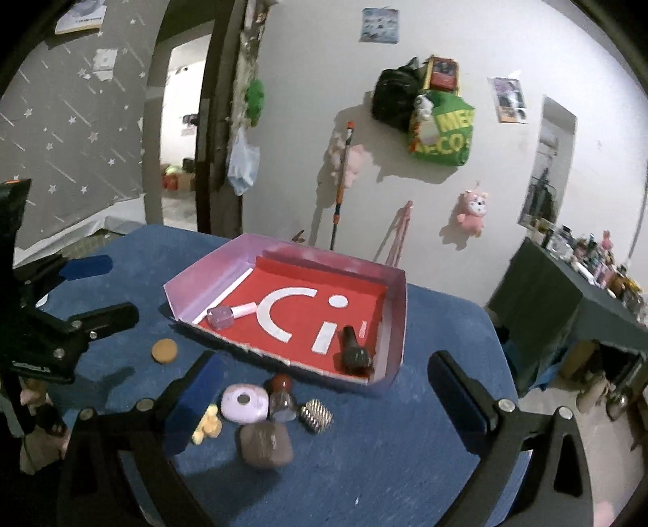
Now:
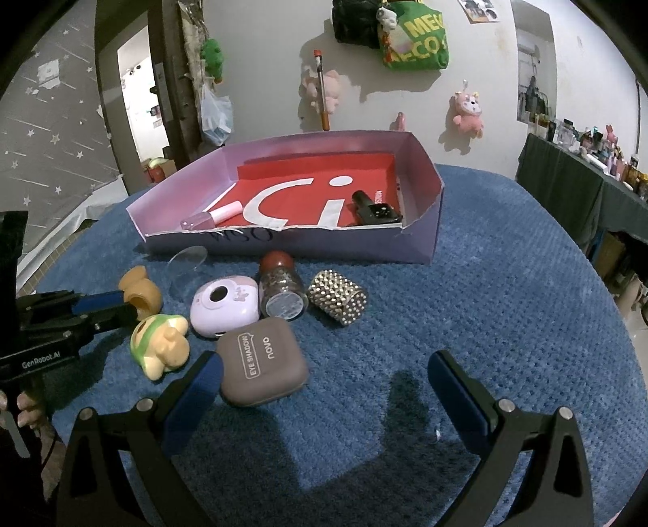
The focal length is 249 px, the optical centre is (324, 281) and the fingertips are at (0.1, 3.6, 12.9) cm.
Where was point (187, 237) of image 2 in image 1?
[217, 338]
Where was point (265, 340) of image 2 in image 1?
[272, 438]
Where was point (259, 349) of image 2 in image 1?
[267, 441]
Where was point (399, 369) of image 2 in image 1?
[342, 464]
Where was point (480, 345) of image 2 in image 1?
[395, 460]
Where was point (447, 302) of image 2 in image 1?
[383, 429]
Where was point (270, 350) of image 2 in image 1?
[274, 444]
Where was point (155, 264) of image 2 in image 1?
[181, 338]
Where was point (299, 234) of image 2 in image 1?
[301, 369]
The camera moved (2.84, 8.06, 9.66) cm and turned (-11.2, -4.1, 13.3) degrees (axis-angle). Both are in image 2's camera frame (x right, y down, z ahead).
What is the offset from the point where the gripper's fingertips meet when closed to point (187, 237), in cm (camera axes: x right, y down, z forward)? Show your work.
Match in image 1: (217, 338)
Lens distortion: too large to triangulate
Depth ≈ 20.3 cm
Right of the camera ≈ -12.7 cm
Down from the camera ≈ -4.1 cm
From the fingertips = (right, down, depth) − fingertips = (-12.7, -4.1, 20.3) − (0.1, 3.6, 12.9) = (-12.8, -7.7, 7.4) cm
If I closed now, would that point be between the fingertips? no
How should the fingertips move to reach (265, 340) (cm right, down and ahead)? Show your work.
Match in image 1: (272, 438)
Lens distortion: large, but it mostly cancels out here
With the camera's turn undone = (272, 438) rotated by (11.2, 4.1, -13.3) degrees = (323, 381)
Disparity in x = 323 − 265 = 58 px
Pixels from centre = 323 − 324 = -1 px
Depth = (focal length × move right − pixels from centre × move ahead) / disparity = (249 × 2.84 − (-1) × 9.66) / 58 = (707.16 − (-9.66)) / 58 = 716.82 / 58 = 12.4 cm
Right of the camera ≈ -3.0 cm
Down from the camera ≈ 3.1 cm
From the fingertips = (right, down, depth) − fingertips = (-3.0, 3.1, 12.4) − (0.1, 3.6, 12.9) = (-3.1, -0.5, -0.5) cm
If I closed now, would that point be between the fingertips? maybe
